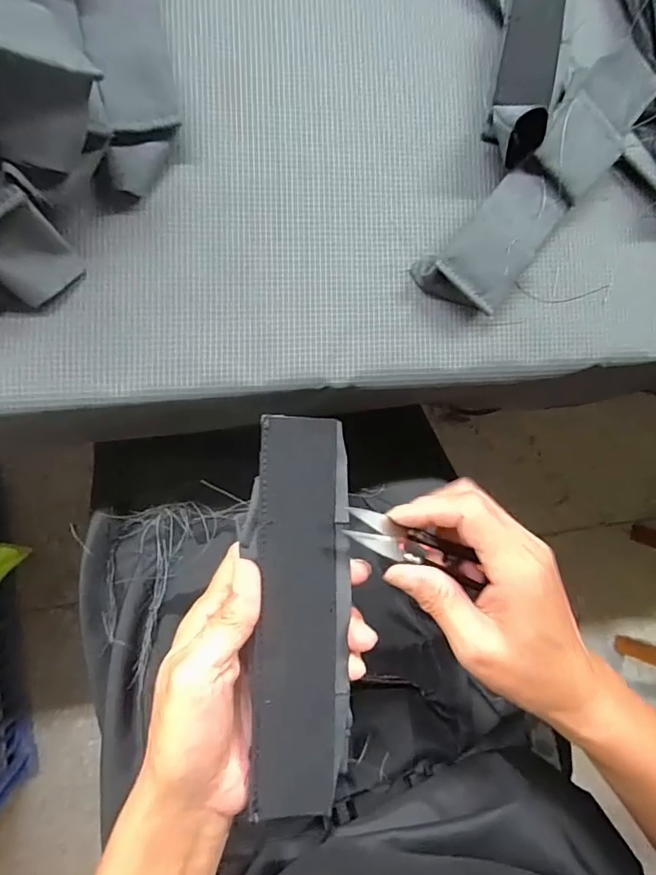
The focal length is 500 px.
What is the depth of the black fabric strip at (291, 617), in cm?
23.6
